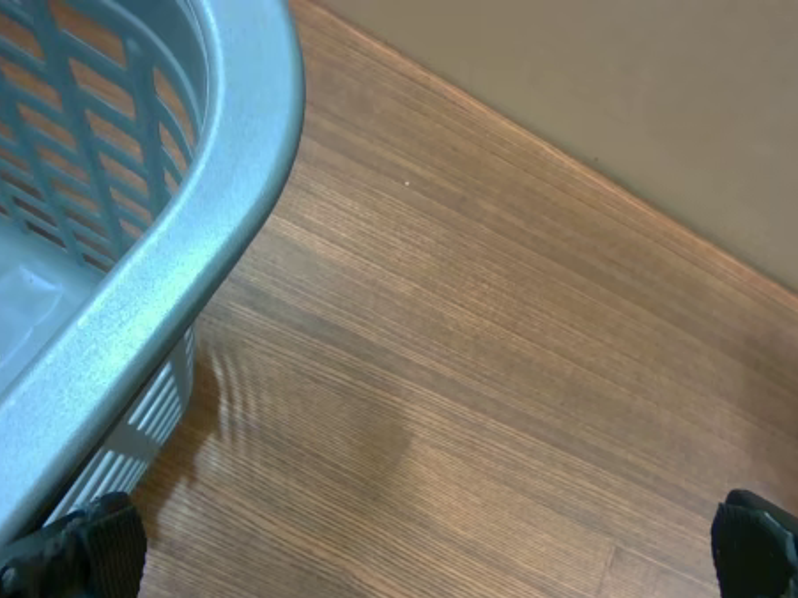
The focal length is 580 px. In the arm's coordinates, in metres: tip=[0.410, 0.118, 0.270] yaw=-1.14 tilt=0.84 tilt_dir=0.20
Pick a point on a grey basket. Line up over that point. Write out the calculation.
Grey basket: pixel (82, 124)
Spot straight below the gripper: (312, 528)
Error right in the picture ~ -0.111 m
Error up in the picture ~ 0.142 m
Picture right, in the arm's axes = (cos(yaw), sin(yaw)) = (cos(-1.14), sin(-1.14)) = (0.418, -0.909)
Picture up, in the arm's axes = (-sin(yaw), cos(yaw)) = (0.909, 0.418)
Move = error right * picture right + error up * picture up = -0.111 * (0.418, -0.909) + 0.142 * (0.909, 0.418) = (0.083, 0.160) m
Target = tip + move = (0.410, 0.118) + (0.083, 0.160) = (0.493, 0.278) m
Distance to move = sqrt(0.083**2 + 0.160**2) = 0.180 m
Lined up before moving (within 0.02 m)? 0.180 >= 0.02, so no
